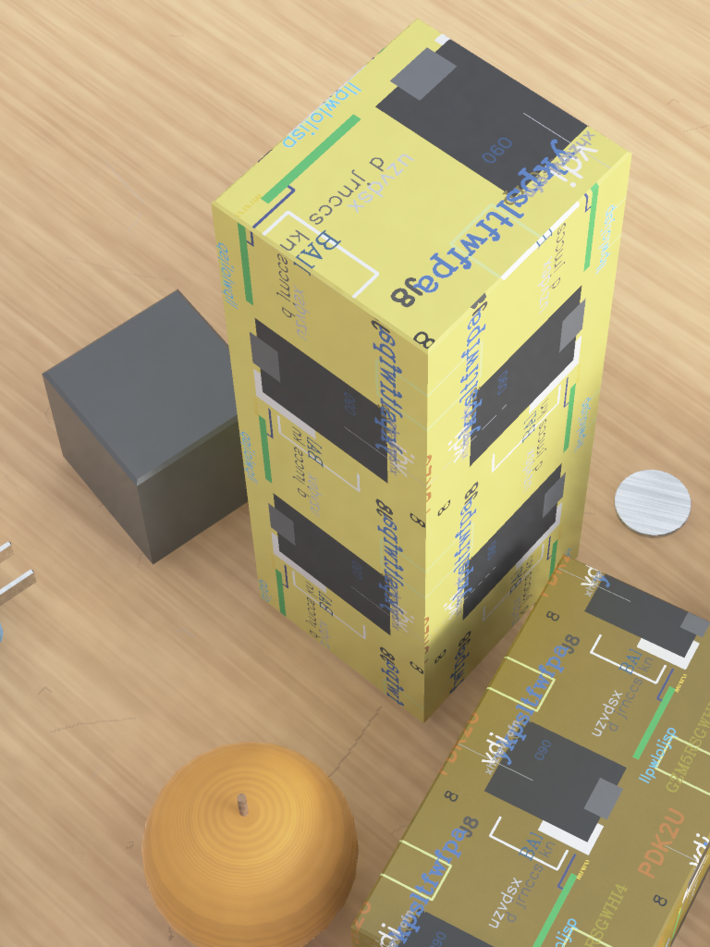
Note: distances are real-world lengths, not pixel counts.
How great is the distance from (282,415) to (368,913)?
0.13 metres

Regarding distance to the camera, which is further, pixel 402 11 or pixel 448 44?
pixel 402 11

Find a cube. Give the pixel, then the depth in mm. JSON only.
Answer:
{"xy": [153, 424], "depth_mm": 678}

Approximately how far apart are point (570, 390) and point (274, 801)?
13.8 cm

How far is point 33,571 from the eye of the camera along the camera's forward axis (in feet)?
2.27

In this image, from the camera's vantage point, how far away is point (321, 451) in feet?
1.93

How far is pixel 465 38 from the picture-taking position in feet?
2.70

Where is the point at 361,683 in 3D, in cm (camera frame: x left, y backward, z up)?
(-0.2, -68.9, -6.5)

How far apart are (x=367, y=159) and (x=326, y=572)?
0.506 ft

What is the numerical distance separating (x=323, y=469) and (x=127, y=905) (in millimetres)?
152

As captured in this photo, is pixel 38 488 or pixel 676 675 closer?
pixel 676 675

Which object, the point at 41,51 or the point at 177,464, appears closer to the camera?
the point at 177,464

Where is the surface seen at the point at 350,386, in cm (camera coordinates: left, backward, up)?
(0.1, -54.8, 2.1)

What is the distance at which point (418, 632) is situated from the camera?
631 mm

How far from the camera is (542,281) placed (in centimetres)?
53.8

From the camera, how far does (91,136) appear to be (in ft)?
2.63

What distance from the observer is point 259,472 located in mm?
630

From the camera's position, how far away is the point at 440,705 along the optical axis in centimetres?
68.3
